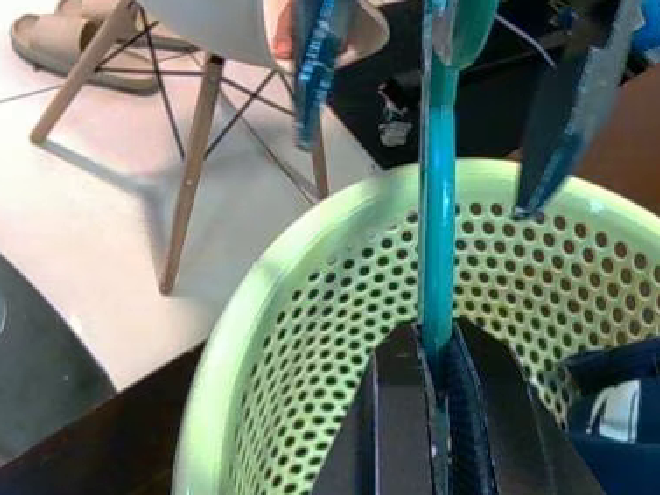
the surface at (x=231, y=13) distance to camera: 0.758 m
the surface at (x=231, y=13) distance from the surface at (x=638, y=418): 0.616 m
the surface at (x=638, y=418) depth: 0.290 m
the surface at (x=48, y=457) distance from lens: 0.281 m
